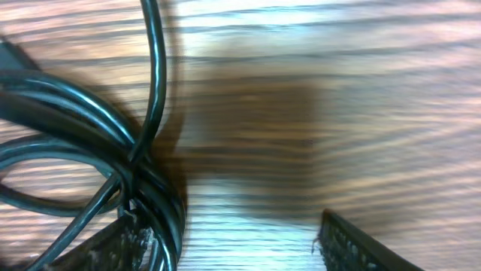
Which side would I find the black USB plug on relative to my fingers, left or right?
A) right
B) left
B
Up or down, going by the wrist camera, to point the end effector at the black USB plug?
A) up
B) down
A
